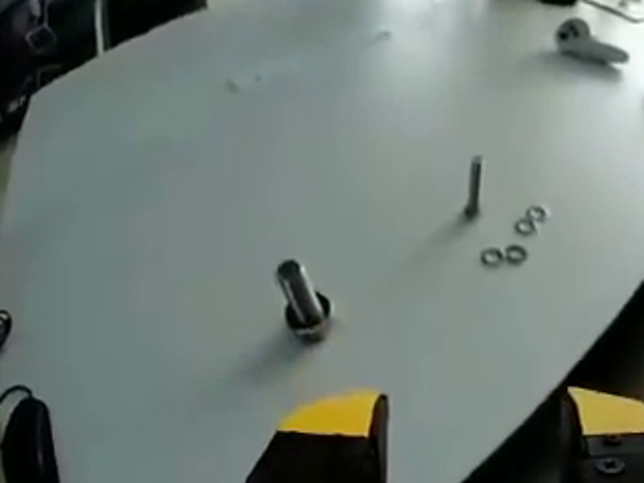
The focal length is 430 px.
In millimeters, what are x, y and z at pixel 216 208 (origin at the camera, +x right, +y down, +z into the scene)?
(-111, -31, 431)

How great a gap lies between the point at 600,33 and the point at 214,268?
77.7 centimetres

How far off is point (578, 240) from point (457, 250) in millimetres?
107

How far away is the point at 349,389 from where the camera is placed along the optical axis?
0.277 meters

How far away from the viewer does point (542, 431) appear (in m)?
0.235

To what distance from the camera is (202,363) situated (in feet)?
1.035

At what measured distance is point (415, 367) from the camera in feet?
0.912

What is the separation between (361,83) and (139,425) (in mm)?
486

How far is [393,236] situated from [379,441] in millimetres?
281

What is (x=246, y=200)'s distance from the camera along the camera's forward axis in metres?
0.430

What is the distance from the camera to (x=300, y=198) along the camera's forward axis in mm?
415

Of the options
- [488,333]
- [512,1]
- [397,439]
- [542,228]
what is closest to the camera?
[397,439]

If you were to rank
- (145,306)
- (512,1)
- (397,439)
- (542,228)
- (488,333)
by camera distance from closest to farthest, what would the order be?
1. (397,439)
2. (488,333)
3. (542,228)
4. (145,306)
5. (512,1)

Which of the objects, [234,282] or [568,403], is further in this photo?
[234,282]

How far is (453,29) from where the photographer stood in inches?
26.16

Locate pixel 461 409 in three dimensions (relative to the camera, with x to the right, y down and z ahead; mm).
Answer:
(83, 110, 250)

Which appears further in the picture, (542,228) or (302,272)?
(542,228)

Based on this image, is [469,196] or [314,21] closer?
[469,196]

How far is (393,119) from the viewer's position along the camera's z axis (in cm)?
48.3

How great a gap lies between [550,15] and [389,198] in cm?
64.5

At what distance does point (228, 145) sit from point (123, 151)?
0.601ft

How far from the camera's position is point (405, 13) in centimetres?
74.7

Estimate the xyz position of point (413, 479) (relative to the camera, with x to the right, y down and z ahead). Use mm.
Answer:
(44, 146, 228)
